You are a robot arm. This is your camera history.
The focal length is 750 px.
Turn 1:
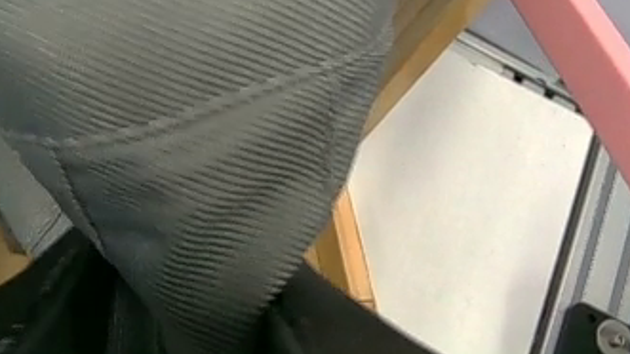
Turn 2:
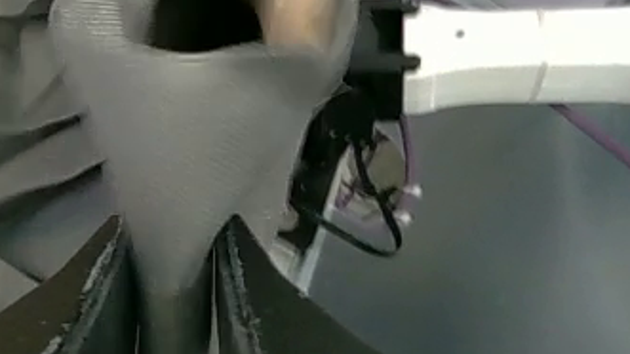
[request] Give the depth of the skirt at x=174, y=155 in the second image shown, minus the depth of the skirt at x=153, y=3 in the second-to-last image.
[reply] 4.0 cm
